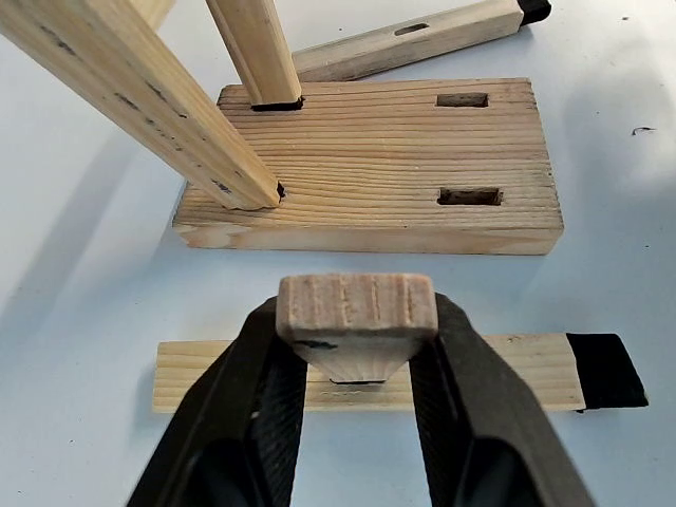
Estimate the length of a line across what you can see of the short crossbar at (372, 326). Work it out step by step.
Physical size ≈ 3.3 cm
Edges: (277, 329), (437, 325)
Apparent size = √((437 - 277)² + (329 - 325)²) = 160 px
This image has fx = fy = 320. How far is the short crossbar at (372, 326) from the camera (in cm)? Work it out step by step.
Distance = focal length · physical size / apparent size = 320 · 3.3 / 160 = 6.6 cm
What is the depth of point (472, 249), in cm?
18.7
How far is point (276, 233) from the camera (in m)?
0.187
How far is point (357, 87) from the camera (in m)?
0.230
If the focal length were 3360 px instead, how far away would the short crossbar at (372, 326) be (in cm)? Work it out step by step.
Distance = focal length · physical size / apparent size = 3360 · 3.3 / 160 = 69.3 cm
